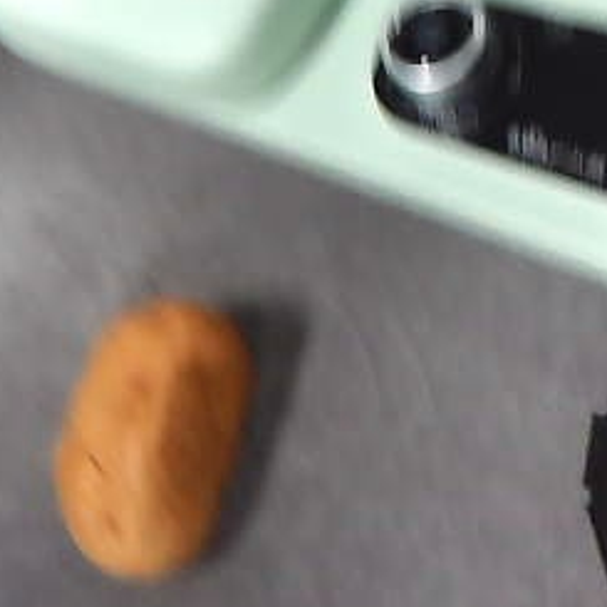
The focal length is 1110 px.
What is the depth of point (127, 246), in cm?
45.2
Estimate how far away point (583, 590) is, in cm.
32.4
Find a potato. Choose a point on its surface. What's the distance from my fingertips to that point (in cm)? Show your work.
Where the fingertips would meet: at (209, 457), depth ≈ 12.3 cm
Potato: at (157, 417), depth ≈ 35.5 cm
Ahead = object depth − fingertip depth = 35.5 − 12.3 = 23.2 cm
Right of the fingertips ≈ -1.5 cm
Down from the fingertips ≈ 4.3 cm
Distance = √(ahead² + right² + down²) = √(23.2² + (-1.5)² + 4.3²) = 23.6 cm
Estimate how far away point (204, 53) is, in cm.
36.1
